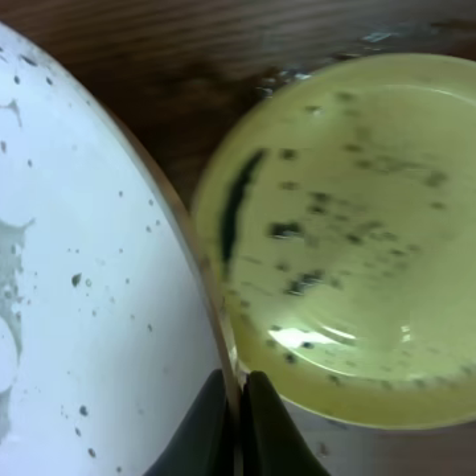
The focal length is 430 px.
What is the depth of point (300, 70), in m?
0.190
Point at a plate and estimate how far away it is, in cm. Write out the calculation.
Pixel: (409, 209)
Opposite edges: (360, 59), (474, 418)
Size in the image = sqrt((474 - 360)^2 + (418 - 59)^2) = 377 px
True size: about 17.9 cm
Depth = focal length * true size / size in the image = 430 * 17.9 / 377 = 20.4 cm
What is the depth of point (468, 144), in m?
0.186
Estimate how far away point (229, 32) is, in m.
0.191
